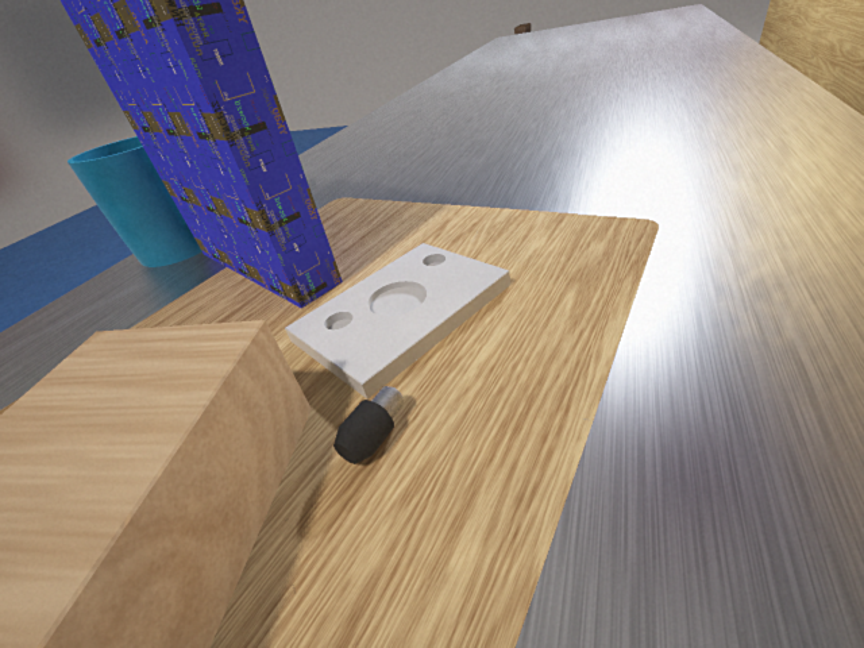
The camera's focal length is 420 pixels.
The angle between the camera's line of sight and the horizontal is 37°.
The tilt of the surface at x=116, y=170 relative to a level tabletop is 90°.
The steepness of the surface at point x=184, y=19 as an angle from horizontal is 90°.
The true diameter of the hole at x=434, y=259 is 0.016 m.
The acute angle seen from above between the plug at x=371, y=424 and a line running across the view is 58°.
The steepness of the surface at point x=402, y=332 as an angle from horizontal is 0°.
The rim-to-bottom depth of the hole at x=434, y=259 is 0.007 m.
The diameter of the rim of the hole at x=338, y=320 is 0.017 m.
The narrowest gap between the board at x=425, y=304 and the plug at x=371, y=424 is 0.011 m.
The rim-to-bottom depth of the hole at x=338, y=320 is 0.006 m.
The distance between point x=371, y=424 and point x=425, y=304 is 0.092 m.
